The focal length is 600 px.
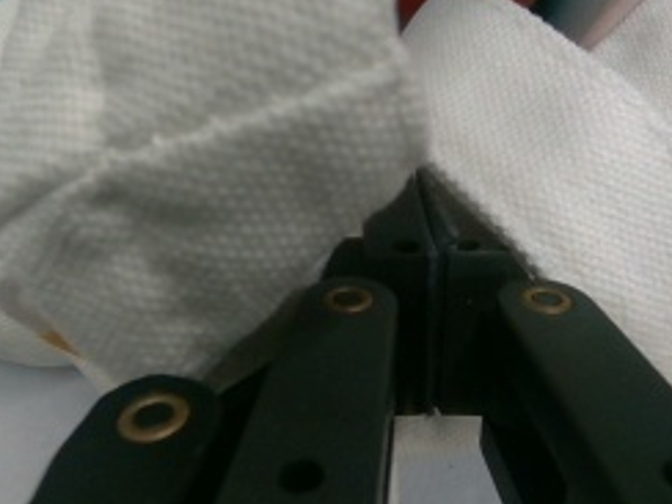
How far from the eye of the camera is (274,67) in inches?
2.68

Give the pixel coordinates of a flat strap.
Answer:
(615, 183)

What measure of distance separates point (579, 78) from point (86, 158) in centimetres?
7.5

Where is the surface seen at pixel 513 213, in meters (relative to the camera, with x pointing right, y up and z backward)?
(0.028, 0.006, -0.091)

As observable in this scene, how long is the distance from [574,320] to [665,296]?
0.095 feet

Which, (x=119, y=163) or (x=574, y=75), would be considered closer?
(x=119, y=163)

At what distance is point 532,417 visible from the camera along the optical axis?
0.220 ft

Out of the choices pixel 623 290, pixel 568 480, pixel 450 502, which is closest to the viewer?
pixel 568 480

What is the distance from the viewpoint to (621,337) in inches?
2.68

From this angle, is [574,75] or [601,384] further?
[574,75]

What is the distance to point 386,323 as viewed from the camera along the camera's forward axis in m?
0.072

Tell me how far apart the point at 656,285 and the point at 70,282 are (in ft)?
0.276

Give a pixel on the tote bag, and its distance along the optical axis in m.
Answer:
[188,141], 0.070 m

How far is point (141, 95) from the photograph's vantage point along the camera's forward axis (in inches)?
2.78

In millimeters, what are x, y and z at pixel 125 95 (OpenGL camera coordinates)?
(-25, 19, -71)

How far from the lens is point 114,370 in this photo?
8.3 cm

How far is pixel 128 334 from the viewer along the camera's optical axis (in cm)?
8.1

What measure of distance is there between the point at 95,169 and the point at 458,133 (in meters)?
0.057

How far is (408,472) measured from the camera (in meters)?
0.149
